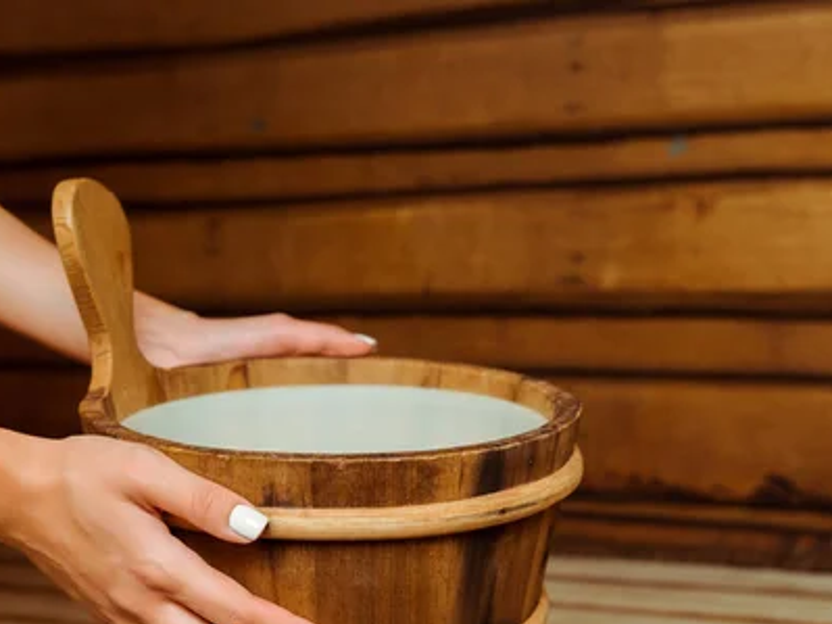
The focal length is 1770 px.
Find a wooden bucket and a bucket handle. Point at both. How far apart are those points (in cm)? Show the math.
Wooden bucket: at (351, 501), depth ≈ 69.8 cm
Bucket handle: at (103, 289), depth ≈ 85.2 cm
Gap across the image ≈ 15.6 cm
Depth gap = 85.2 − 69.8 = 15.4 cm
Total distance = √(gap across the image² + depth gap²) = √(15.6² + 15.4²) = 21.9 cm
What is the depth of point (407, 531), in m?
0.70
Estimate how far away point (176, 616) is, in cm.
72.1
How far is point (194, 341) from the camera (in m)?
0.96
